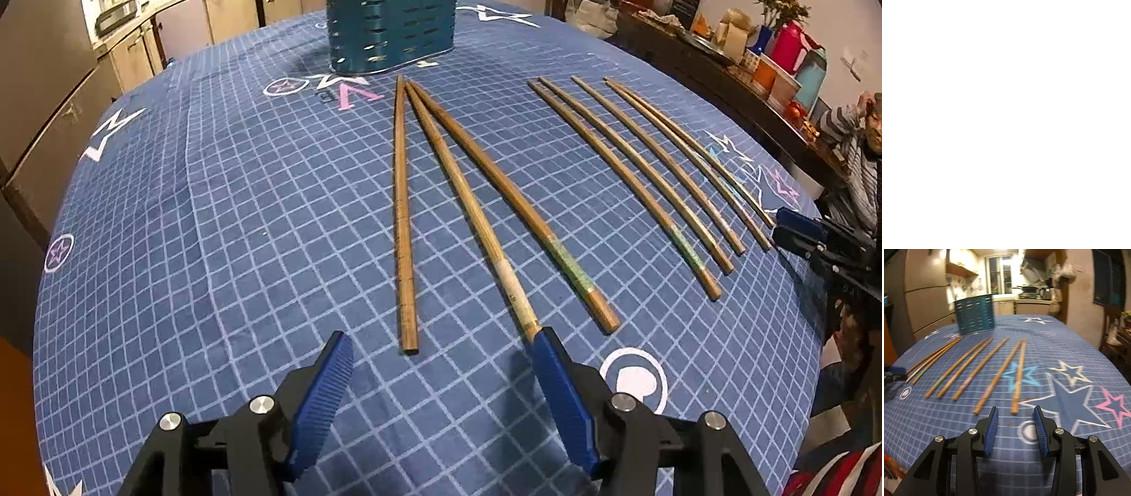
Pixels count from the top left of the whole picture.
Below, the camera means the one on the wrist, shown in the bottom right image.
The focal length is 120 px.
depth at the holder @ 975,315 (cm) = 37.9
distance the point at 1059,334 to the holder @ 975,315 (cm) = 30.0
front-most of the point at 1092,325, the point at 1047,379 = point at 1047,379
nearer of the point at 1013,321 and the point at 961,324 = point at 961,324
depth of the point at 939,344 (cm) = 37.4
